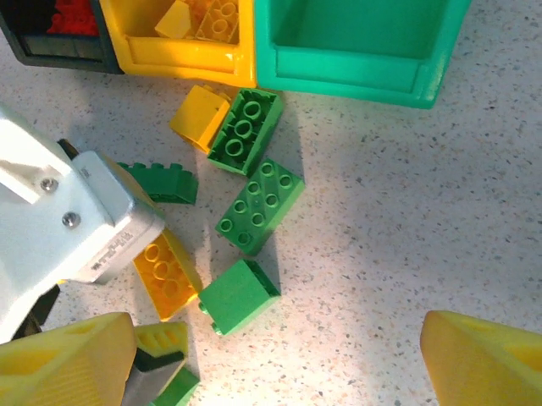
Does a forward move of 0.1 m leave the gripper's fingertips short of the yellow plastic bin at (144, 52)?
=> Yes.
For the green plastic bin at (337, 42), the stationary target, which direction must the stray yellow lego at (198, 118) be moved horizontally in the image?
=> right
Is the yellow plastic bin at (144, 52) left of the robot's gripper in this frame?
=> Yes.
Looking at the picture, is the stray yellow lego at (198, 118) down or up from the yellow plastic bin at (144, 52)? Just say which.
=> down
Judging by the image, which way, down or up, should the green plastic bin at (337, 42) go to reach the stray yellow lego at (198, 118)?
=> down
